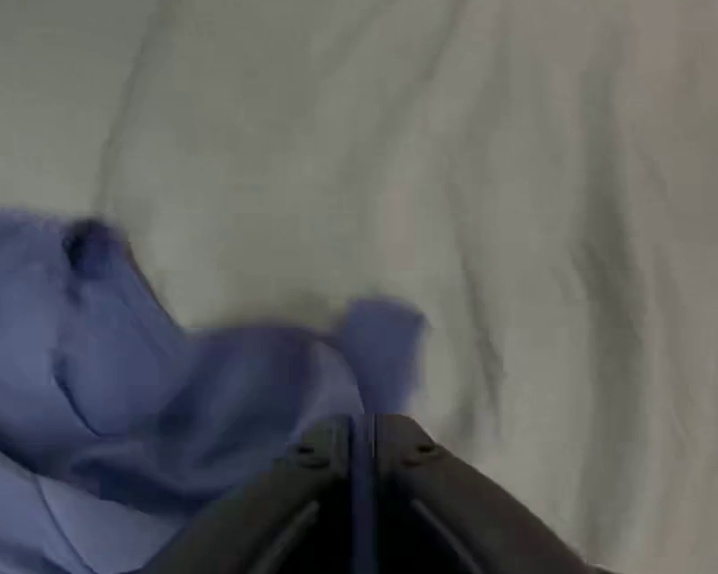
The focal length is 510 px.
i need the depth for point (368, 12)
1. 24.7 inches 2. 12.3 inches
2.
i need the depth for point (628, 265)
1. 7.9 inches 2. 11.8 inches 3. 17.6 inches 4. 5.3 inches
1.
i need the depth for point (594, 64)
1. 9.7 inches 2. 35.0 inches 3. 18.5 inches
1.
i need the depth for point (114, 369)
1. 14.4 inches 2. 21.7 inches 3. 9.5 inches 4. 32.8 inches
3.
i need the depth for point (43, 36)
1. 4.4 inches 2. 17.9 inches 3. 8.9 inches 4. 2.2 inches
2.
i need the depth for point (122, 5)
1. 25.3 inches 2. 16.7 inches
2.
If I'm looking through this camera, how far away is point (645, 569)?
1. 20.9 inches 2. 11.2 inches 3. 6.0 inches
3.
